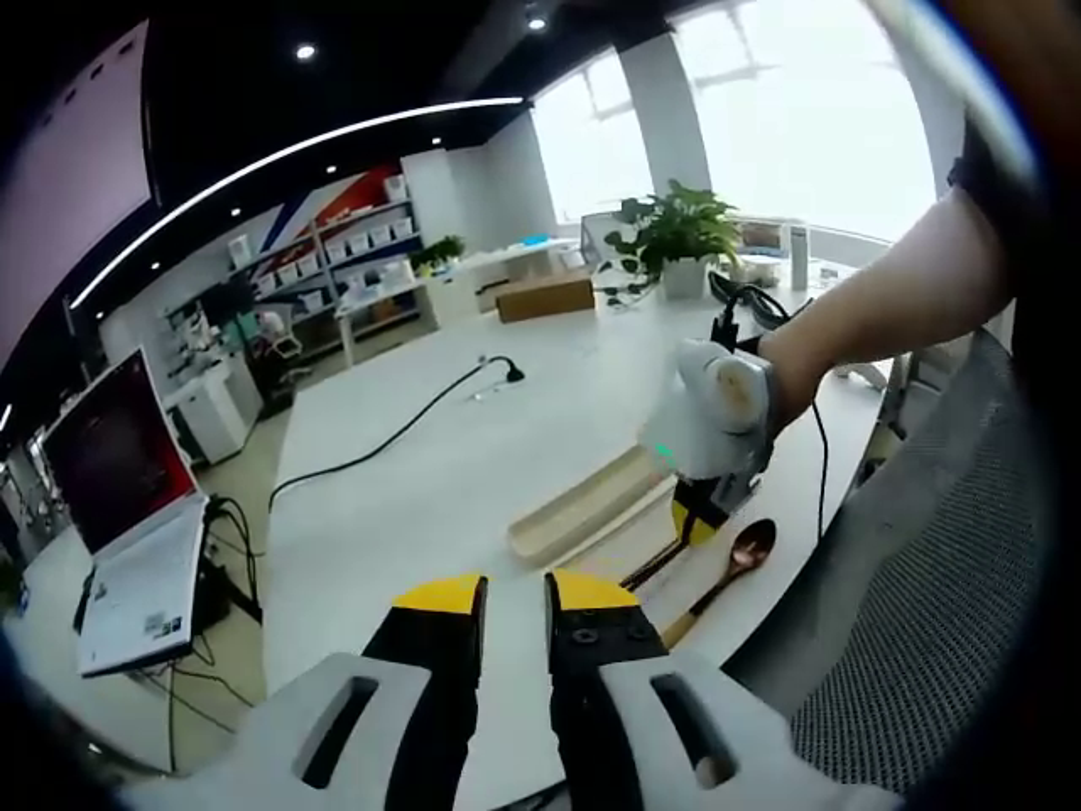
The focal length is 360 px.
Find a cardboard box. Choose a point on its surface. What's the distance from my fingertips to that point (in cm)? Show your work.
Where the fingertips would meet: at (522, 546), depth: about 12.4 cm
Cardboard box: at (558, 294), depth: about 104.3 cm
Ahead = object depth - fingertip depth = 104.3 - 12.4 = 91.9 cm
Right of the fingertips: about 9.0 cm
Down from the fingertips: about -39.5 cm
Distance = sqrt(ahead^2 + right^2 + down^2) = sqrt(91.9^2 + 9.0^2 + (-39.5)^2) = 100.4 cm
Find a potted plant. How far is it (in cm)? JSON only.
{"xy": [681, 227], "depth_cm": 84.9}
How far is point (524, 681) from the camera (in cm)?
23.5
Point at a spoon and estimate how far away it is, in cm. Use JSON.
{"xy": [752, 544], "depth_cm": 27.7}
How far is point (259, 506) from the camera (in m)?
1.97
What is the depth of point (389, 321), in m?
5.04
